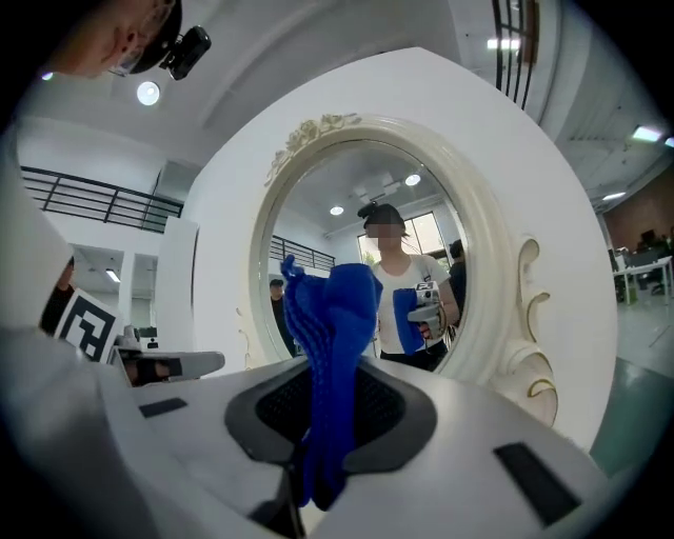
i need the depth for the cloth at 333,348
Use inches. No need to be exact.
3 in
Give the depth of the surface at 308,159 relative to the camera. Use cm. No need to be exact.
36 cm
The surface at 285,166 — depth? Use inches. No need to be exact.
14 in
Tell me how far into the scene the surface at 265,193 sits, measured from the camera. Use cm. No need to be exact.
39 cm
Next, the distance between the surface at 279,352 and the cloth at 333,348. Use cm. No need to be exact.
32 cm
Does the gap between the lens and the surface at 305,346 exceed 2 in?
yes
